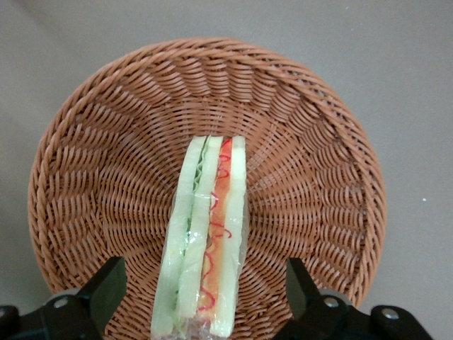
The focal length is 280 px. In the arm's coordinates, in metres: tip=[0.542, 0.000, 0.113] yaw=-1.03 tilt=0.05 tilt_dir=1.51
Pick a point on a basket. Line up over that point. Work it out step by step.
Basket: at (84, 176)
Where the gripper would land: (208, 258)
Offset right in the picture ≈ -0.124 m
Offset up in the picture ≈ 0.038 m
Picture right, in the arm's axes = (cos(yaw), sin(yaw)) = (cos(-1.03), sin(-1.03)) = (0.515, -0.857)
Picture up, in the arm's axes = (-sin(yaw), cos(yaw)) = (0.857, 0.515)
Move = offset right · picture right + offset up · picture up = -0.124 · (0.515, -0.857) + 0.038 · (0.857, 0.515) = (-0.031, 0.126) m
New position = tip + move = (0.542, 0.000) + (-0.031, 0.126) = (0.511, 0.126) m
Distance to move = √((-0.031)² + 0.126²) = 0.130 m
Lined up before moving (within 0.02 m)? 0.130 ≥ 0.02, so no
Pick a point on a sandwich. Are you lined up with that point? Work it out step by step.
Sandwich: at (209, 234)
Where the gripper would land: (208, 258)
Offset right in the picture ≈ -0.001 m
Offset up in the picture ≈ 0.011 m
Picture right, in the arm's axes = (cos(yaw), sin(yaw)) = (cos(-1.03), sin(-1.03)) = (0.515, -0.857)
Picture up, in the arm's axes = (-sin(yaw), cos(yaw)) = (0.857, 0.515)
Move = offset right · picture right + offset up · picture up = -0.001 · (0.515, -0.857) + 0.011 · (0.857, 0.515) = (0.009, 0.007) m
New position = tip + move = (0.542, 0.000) + (0.009, 0.007) = (0.551, 0.007) m
Distance to move = √(0.009² + 0.007²) = 0.011 m
Lined up (within 0.02 m)? 0.011 < 0.02, so yes
